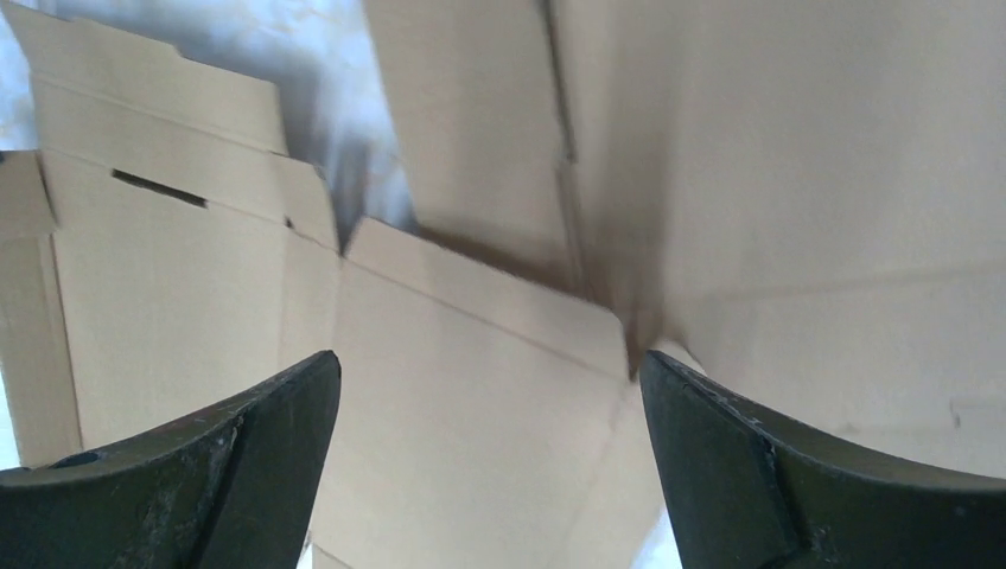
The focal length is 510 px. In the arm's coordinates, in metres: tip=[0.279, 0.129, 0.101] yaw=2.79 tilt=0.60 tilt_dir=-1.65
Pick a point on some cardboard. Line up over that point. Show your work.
Cardboard: pixel (490, 441)
Spot straight below the gripper: (516, 302)
Offset right in the image: about -0.011 m
Offset up in the image: about -0.069 m
Image right, in the arm's axes = (cos(yaw), sin(yaw)) = (cos(2.79), sin(2.79)) = (-0.939, 0.344)
Image up, in the arm's axes = (-sin(yaw), cos(yaw)) = (-0.344, -0.939)
Move = offset right * image right + offset up * image up = -0.011 * (-0.939, 0.344) + (-0.069) * (-0.344, -0.939) = (0.034, 0.061) m
New position = tip + move = (0.279, 0.129) + (0.034, 0.061) = (0.313, 0.190) m
Length of the move = sqrt(0.034^2 + 0.061^2) = 0.070 m
Lined up before moving (within 0.02 m)? 0.070 >= 0.02, so no
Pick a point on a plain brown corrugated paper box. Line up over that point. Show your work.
Plain brown corrugated paper box: pixel (193, 237)
Spot straight below the gripper: (516, 302)
Offset right in the image: about -0.168 m
Offset up in the image: about 0.012 m
Image right, in the arm's axes = (cos(yaw), sin(yaw)) = (cos(2.79), sin(2.79)) = (-0.939, 0.344)
Image up, in the arm's axes = (-sin(yaw), cos(yaw)) = (-0.344, -0.939)
Move = offset right * image right + offset up * image up = -0.168 * (-0.939, 0.344) + 0.012 * (-0.344, -0.939) = (0.154, -0.069) m
New position = tip + move = (0.279, 0.129) + (0.154, -0.069) = (0.433, 0.060) m
Length of the move = sqrt(0.154^2 + (-0.069)^2) = 0.169 m
Lined up before moving (within 0.02 m)? 0.169 >= 0.02, so no
